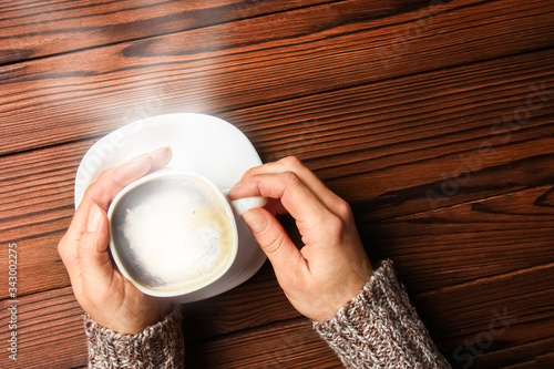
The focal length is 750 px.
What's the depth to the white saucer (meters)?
0.586
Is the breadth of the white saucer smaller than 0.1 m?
no
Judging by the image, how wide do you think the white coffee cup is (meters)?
0.086
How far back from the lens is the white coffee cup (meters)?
0.515
